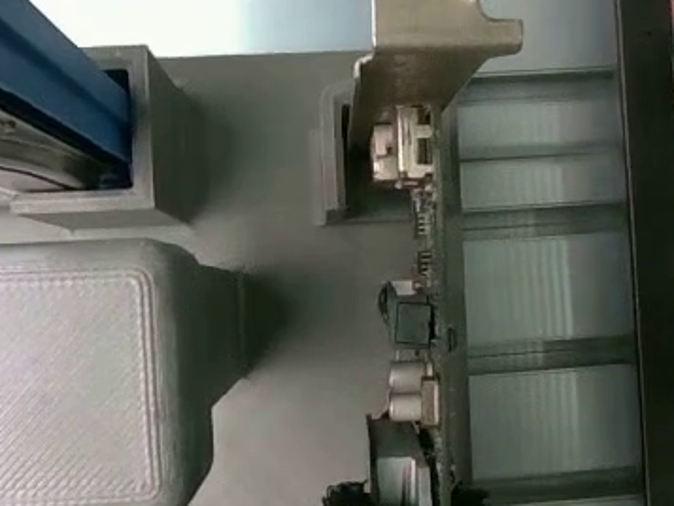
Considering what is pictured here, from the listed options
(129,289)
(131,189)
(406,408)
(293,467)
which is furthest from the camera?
(293,467)

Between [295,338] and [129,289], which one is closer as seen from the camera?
[129,289]

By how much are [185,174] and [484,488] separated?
124mm

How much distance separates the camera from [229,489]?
0.21 metres

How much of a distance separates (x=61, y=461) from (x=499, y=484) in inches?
6.69

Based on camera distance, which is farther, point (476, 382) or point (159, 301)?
point (476, 382)

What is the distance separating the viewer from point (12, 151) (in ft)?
0.45

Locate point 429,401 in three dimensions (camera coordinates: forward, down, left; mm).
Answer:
(140, 28, -18)

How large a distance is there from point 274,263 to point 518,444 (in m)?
0.09

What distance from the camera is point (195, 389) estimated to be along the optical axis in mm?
76

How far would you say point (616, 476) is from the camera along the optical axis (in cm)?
21.5

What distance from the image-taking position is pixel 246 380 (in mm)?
210

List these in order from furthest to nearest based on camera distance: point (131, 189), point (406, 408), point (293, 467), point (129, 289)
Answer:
1. point (293, 467)
2. point (131, 189)
3. point (406, 408)
4. point (129, 289)

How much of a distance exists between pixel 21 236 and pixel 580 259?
0.16m

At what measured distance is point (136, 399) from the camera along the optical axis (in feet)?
0.23

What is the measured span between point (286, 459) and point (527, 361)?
76mm

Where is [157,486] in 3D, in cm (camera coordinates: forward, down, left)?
(7.1, 2.3, 1.7)

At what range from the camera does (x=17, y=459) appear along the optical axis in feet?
0.23

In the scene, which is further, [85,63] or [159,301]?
[85,63]

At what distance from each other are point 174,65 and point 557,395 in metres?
0.15

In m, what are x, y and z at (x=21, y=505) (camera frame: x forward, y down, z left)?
(0.071, 0.024, 0.030)

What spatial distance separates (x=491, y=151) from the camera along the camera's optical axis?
219 millimetres

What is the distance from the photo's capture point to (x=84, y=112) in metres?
0.15
